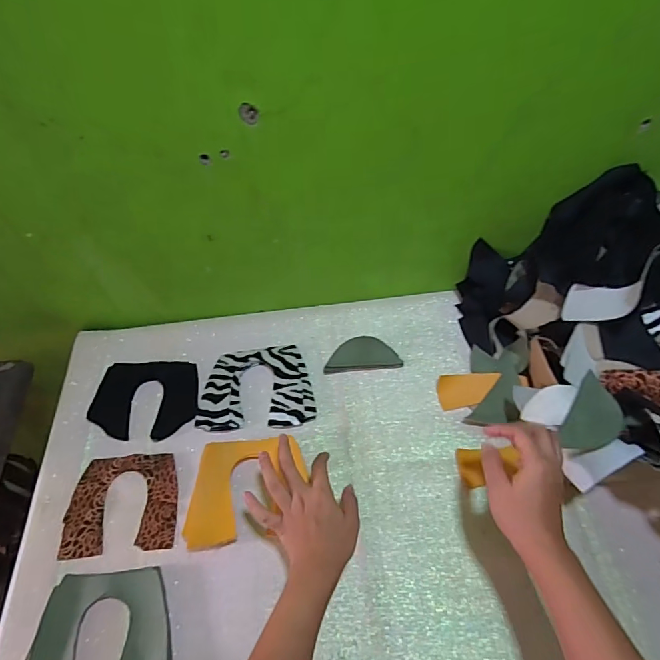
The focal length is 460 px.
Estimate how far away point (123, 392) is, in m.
0.674
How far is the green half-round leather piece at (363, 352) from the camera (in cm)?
69.2
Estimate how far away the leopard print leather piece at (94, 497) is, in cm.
59.8
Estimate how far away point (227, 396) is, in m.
0.667
